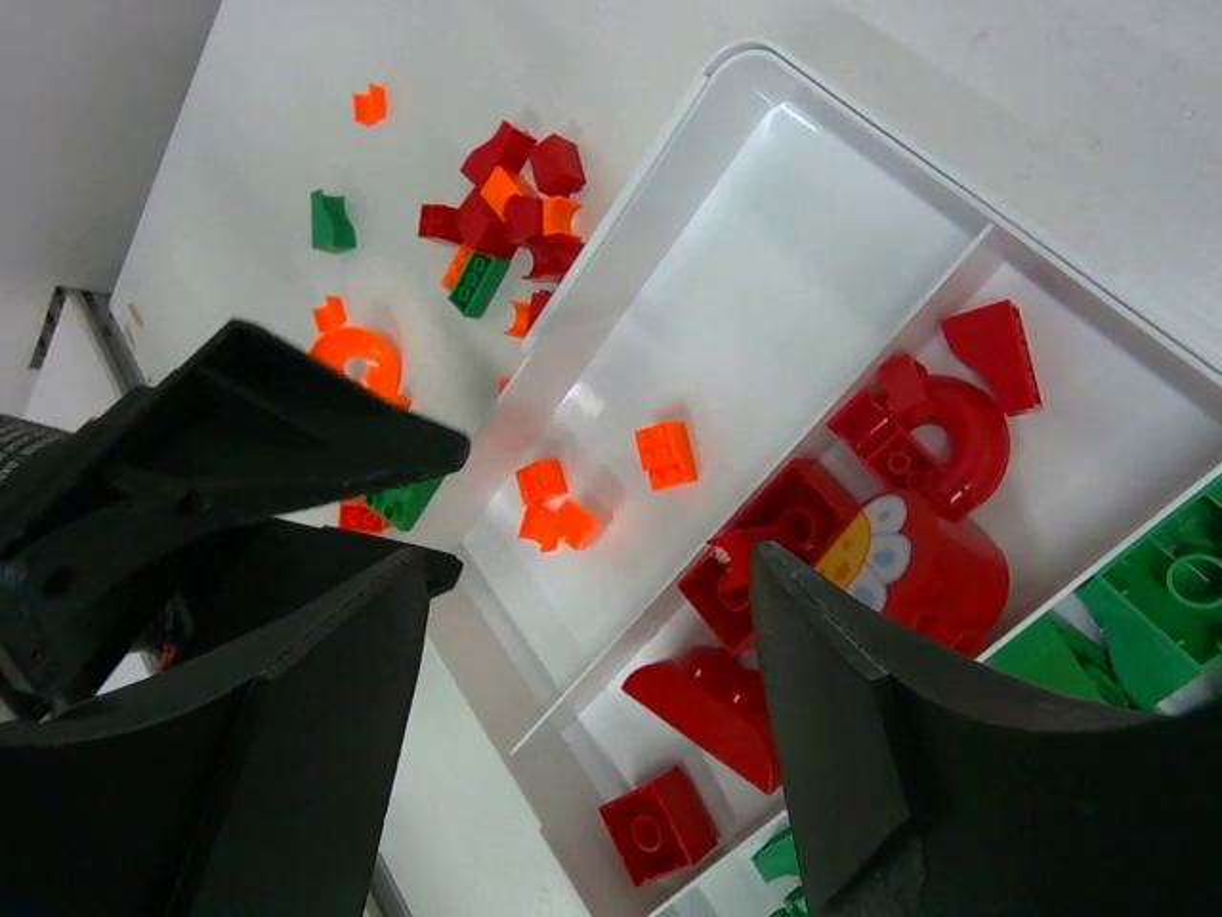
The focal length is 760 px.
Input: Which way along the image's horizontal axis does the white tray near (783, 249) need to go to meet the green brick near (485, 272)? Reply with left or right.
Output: Left.
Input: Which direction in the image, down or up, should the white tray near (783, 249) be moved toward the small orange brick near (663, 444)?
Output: Down.
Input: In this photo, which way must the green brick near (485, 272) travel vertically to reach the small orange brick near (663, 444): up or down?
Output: Down.
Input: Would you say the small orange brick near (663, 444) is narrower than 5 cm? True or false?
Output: True.
